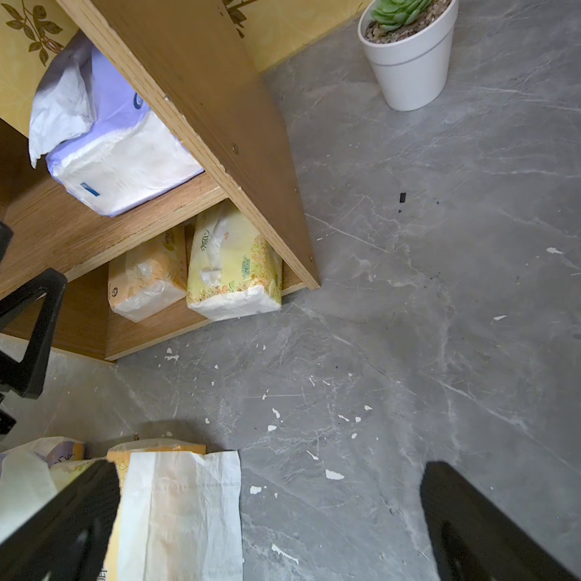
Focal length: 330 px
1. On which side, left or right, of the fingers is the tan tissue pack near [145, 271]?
left
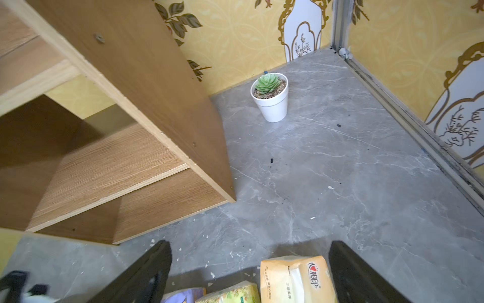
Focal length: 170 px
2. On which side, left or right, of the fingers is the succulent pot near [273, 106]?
right
